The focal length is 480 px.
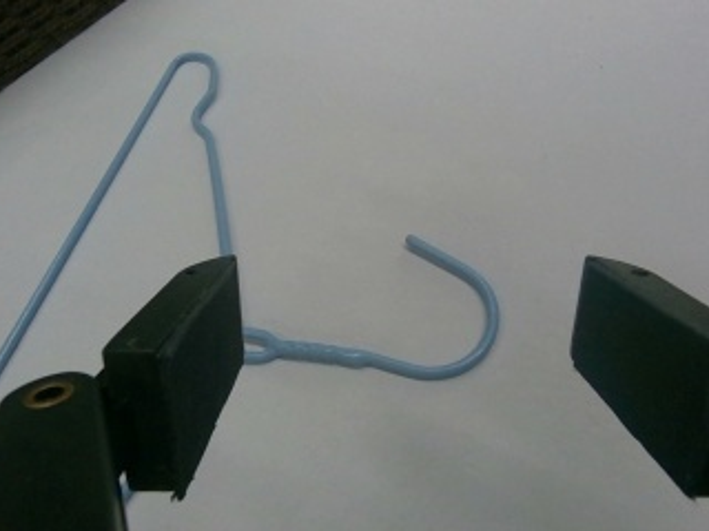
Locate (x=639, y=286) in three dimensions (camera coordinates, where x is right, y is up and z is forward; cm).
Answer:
(4.9, -0.4, 8.2)

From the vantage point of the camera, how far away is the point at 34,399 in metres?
0.065

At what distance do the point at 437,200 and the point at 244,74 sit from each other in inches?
6.19

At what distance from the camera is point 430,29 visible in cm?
29.0

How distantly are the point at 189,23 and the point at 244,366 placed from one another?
0.897 feet

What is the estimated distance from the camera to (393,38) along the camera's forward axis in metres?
0.290

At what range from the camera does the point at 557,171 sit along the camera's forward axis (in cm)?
21.3

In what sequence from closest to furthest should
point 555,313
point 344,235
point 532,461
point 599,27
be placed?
point 532,461, point 555,313, point 344,235, point 599,27

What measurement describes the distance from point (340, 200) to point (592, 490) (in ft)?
0.490

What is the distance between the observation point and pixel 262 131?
0.261 metres

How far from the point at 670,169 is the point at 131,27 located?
1.173ft

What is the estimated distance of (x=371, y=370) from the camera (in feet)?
0.574

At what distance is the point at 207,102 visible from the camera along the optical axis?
280 millimetres

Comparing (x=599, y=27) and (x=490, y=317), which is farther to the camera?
(x=599, y=27)

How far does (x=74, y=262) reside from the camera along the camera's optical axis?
229 millimetres

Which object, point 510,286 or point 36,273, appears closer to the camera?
point 510,286

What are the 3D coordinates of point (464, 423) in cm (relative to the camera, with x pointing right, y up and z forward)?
(3.6, -5.3, 15.9)

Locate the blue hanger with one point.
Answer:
(360, 357)
